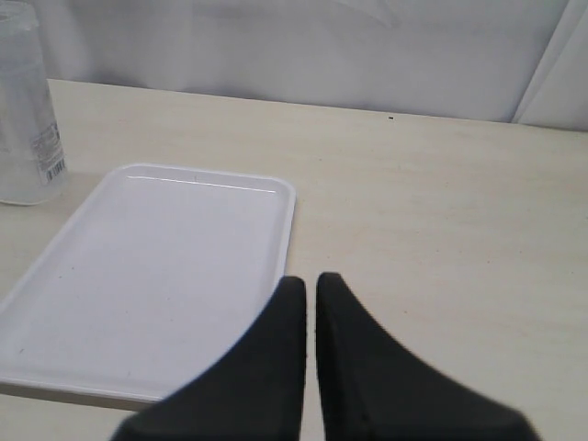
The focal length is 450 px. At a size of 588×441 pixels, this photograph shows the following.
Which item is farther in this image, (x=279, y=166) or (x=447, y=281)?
(x=279, y=166)

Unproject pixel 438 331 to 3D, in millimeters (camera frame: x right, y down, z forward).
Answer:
(108, 96, 339)

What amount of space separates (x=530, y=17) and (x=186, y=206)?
0.50m

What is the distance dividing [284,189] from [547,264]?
0.25 meters

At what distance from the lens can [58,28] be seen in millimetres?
643

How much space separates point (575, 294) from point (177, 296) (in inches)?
12.85

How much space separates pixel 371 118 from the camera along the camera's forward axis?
0.64 metres

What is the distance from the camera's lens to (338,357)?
0.08 m

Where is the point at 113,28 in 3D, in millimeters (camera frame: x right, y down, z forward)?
(-252, -243, 641)

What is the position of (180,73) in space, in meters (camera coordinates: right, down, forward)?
(-0.164, -0.189, 0.664)

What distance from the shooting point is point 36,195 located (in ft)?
1.38

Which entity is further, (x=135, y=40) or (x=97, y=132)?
(x=135, y=40)

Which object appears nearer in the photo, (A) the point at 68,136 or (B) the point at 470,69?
(A) the point at 68,136

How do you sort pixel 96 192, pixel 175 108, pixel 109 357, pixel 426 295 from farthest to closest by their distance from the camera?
pixel 175 108 → pixel 96 192 → pixel 426 295 → pixel 109 357

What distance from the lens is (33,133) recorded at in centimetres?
39.5

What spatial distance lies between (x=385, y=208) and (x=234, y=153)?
0.19m

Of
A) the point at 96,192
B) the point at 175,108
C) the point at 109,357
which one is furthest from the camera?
the point at 175,108

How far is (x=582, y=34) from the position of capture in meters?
0.59

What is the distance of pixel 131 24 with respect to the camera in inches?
25.04

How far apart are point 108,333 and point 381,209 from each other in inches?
10.79

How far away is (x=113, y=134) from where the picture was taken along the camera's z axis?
549mm

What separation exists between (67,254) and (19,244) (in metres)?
0.05

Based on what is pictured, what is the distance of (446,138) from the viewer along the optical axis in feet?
2.00
